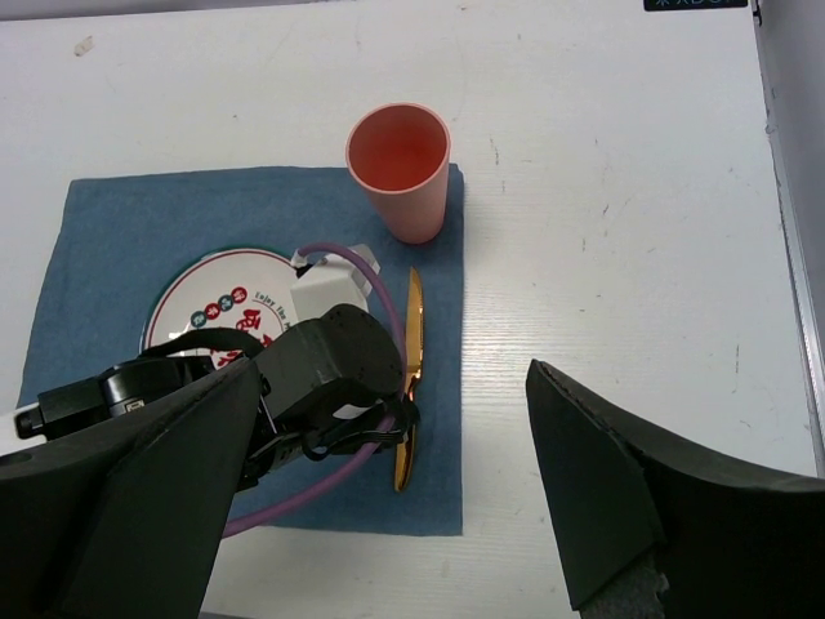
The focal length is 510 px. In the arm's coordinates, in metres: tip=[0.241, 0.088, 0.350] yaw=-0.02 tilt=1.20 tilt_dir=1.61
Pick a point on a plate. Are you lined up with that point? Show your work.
Plate: at (208, 303)
Where the gripper would land if it went straight down: (460, 445)
Gap right in the picture ≈ -0.263 m
Gap up in the picture ≈ 0.145 m
Picture right, in the arm's axes = (cos(yaw), sin(yaw)) = (cos(-0.02), sin(-0.02)) = (1.000, -0.020)
Picture up, in the arm's axes = (-sin(yaw), cos(yaw)) = (0.020, 1.000)
Move = gap right * picture right + gap up * picture up = -0.263 * (1.000, -0.020) + 0.145 * (0.020, 1.000) = (-0.260, 0.150) m
Target = tip + move = (0.241, 0.088) + (-0.260, 0.150) = (-0.019, 0.238) m
Length of the move = sqrt((-0.260)^2 + 0.150^2) = 0.300 m
Lined up (within 0.02 m)? 0.300 >= 0.02, so no
